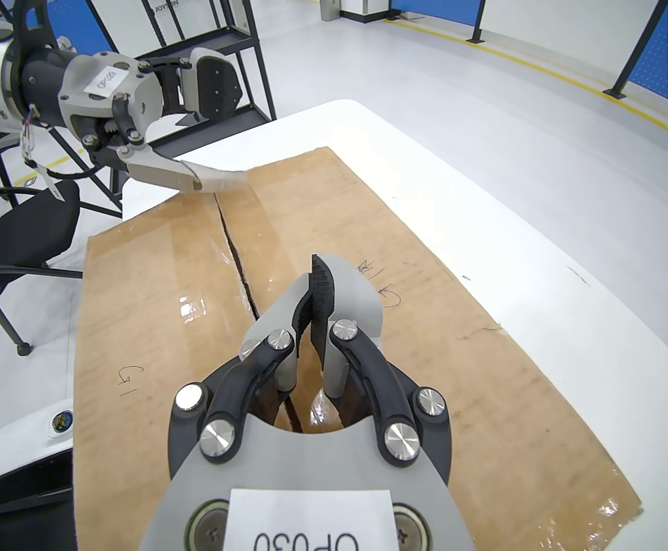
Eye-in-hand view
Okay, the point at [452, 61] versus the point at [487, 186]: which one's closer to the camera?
The point at [487, 186].
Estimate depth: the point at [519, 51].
About 2.05 m.
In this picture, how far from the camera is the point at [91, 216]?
About 1.49 m.
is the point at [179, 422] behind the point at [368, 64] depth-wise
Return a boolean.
False
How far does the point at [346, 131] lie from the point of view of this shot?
About 0.54 m.
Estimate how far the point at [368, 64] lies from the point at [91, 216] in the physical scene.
About 2.58 m.
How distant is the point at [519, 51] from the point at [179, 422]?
About 3.52 m.
